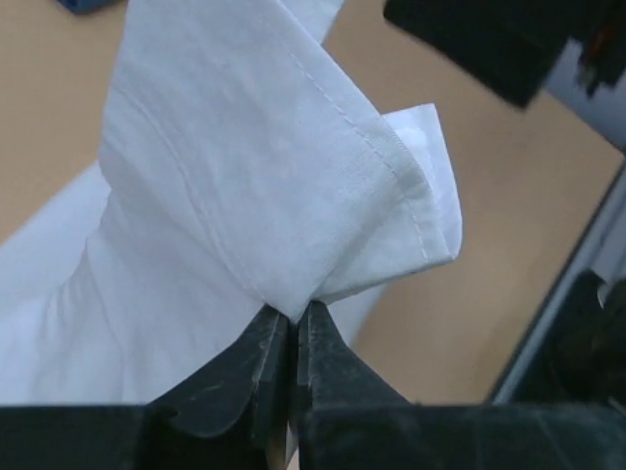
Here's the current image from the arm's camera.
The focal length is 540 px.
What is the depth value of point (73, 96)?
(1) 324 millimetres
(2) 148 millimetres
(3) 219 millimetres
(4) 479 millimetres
4
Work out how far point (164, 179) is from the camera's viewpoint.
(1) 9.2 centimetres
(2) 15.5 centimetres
2
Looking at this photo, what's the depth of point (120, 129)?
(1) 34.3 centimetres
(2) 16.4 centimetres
2
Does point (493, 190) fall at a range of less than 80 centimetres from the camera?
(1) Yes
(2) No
1
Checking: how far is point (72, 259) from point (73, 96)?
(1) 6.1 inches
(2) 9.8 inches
1
